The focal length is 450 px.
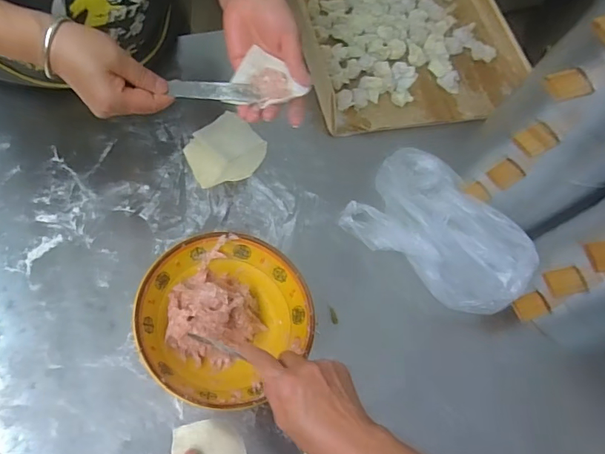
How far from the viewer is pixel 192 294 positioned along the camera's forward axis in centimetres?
50.5

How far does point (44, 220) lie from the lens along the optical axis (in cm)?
57.0

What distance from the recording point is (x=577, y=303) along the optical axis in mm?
600

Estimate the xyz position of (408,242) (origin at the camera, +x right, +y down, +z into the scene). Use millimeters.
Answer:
(138, 21, 625)

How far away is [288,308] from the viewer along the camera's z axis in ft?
1.798

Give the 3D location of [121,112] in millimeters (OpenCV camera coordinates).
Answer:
(-185, -116, 449)

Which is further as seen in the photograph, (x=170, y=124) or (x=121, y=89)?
(x=170, y=124)

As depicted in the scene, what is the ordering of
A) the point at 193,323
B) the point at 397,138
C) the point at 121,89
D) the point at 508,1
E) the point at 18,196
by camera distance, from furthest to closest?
1. the point at 508,1
2. the point at 397,138
3. the point at 18,196
4. the point at 193,323
5. the point at 121,89

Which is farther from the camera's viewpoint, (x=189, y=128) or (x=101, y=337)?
(x=189, y=128)

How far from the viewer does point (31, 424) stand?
0.469 metres

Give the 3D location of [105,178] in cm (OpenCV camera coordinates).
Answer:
(-27.9, -6.9, 61.6)

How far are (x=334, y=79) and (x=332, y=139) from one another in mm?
94

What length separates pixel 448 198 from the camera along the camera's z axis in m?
0.630

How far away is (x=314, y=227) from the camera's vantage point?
65.5 cm

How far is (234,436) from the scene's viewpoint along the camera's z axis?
1.387 feet

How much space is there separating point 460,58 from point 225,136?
1.465ft

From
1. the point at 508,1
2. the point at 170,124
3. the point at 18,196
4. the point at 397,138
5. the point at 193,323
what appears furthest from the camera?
the point at 508,1

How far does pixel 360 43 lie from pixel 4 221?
2.012 feet

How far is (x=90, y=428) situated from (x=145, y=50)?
1.713 feet

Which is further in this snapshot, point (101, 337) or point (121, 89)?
point (101, 337)

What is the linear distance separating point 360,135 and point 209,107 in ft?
0.785

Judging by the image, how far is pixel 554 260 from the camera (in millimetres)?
620

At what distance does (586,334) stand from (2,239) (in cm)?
77.4
